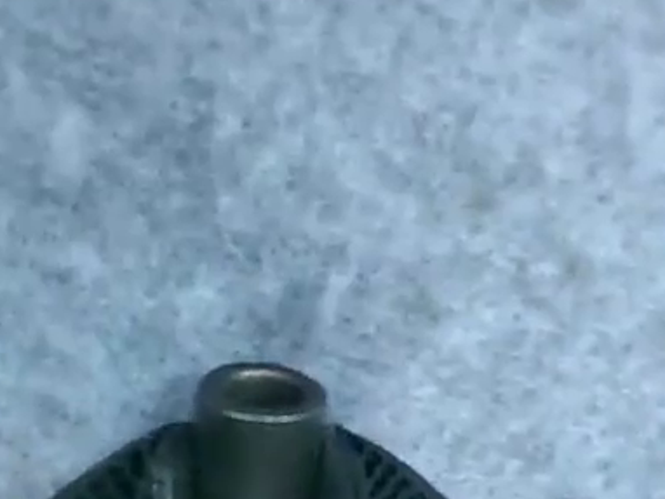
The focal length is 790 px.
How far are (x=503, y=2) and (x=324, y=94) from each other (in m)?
0.022

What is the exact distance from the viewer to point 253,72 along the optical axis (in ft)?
0.306

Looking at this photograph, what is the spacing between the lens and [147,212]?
3.84 inches

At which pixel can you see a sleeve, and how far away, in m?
(251,482), 0.101 m

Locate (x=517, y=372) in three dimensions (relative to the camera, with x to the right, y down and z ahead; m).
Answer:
(0.025, 0.017, 0.109)

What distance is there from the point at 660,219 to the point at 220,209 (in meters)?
0.055

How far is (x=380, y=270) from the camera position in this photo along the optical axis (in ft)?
0.337

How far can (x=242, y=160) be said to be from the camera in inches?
3.80

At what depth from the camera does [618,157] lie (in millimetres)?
100

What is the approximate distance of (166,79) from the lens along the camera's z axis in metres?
0.093

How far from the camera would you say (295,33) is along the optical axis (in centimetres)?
9.2

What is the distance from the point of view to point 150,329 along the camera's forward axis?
0.103m

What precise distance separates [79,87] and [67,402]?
0.139 ft

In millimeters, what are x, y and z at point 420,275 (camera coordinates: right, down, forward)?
(11, 3, 103)
